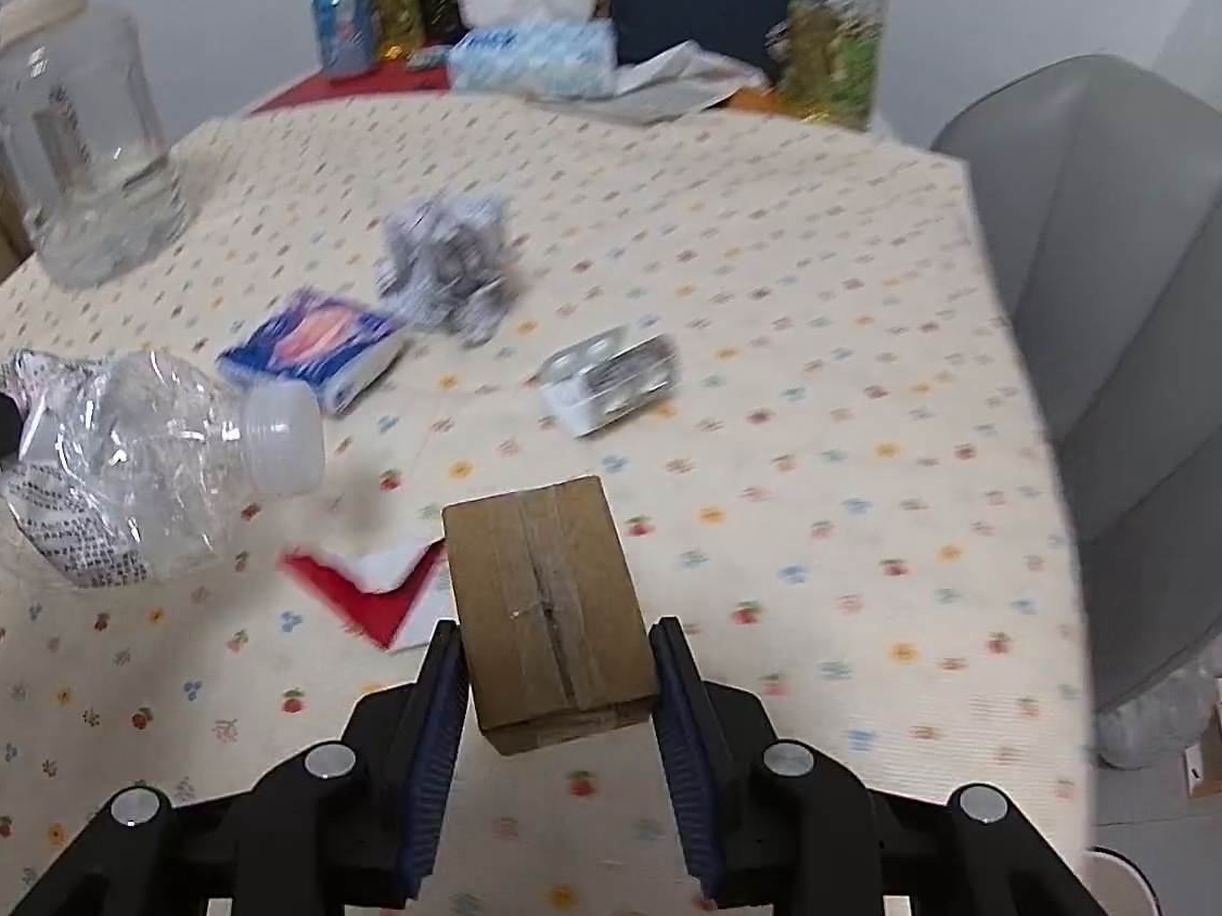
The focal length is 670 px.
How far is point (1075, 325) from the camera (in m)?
0.442
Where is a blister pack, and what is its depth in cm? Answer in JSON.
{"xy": [608, 378], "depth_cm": 23.0}
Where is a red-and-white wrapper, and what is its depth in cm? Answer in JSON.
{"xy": [375, 579], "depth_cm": 20.9}
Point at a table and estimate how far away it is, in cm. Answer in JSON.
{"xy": [825, 395], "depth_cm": 26.0}
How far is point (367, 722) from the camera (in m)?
0.090
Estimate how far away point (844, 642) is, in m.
0.188
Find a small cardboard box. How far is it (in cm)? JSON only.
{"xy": [549, 611], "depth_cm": 11.4}
